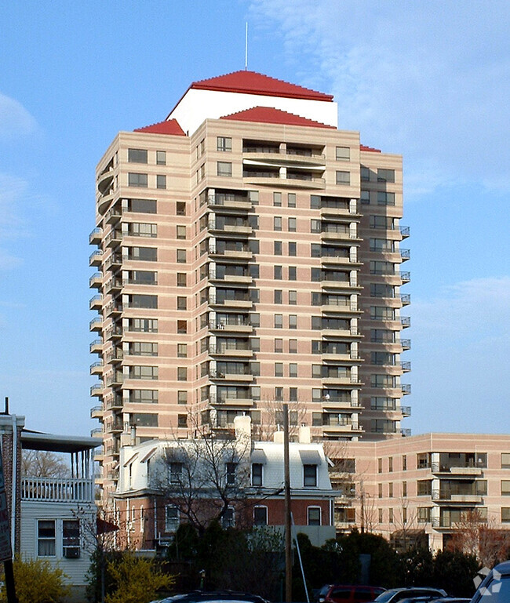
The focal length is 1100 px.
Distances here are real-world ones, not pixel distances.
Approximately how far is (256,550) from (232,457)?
33.1 metres

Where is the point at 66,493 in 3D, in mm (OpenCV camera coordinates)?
(-8034, 8184, 46875)

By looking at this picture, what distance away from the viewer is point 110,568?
38219 millimetres

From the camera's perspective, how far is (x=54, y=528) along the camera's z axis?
151 ft

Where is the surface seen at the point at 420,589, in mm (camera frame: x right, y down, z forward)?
(5789, 10045, 38406)

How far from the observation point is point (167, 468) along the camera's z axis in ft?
251

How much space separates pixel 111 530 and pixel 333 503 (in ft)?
101

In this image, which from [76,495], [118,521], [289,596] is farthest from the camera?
[118,521]

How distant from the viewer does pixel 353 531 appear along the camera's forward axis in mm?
54156

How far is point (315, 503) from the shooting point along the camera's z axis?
7900cm

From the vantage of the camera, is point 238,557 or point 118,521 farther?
point 118,521

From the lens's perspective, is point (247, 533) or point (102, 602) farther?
point (247, 533)

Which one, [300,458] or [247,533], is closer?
[247,533]

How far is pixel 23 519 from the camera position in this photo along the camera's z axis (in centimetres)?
4522

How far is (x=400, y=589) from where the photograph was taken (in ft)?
127

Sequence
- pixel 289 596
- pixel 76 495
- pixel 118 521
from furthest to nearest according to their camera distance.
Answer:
pixel 118 521
pixel 76 495
pixel 289 596

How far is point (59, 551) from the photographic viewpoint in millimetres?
46250

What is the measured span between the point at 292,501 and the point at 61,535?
34092 mm

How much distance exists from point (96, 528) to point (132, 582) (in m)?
9.85

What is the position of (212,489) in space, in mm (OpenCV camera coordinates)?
(-2879, 12678, 74125)

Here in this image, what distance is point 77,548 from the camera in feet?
154

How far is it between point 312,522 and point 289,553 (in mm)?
36839

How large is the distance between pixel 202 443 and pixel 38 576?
40.4m
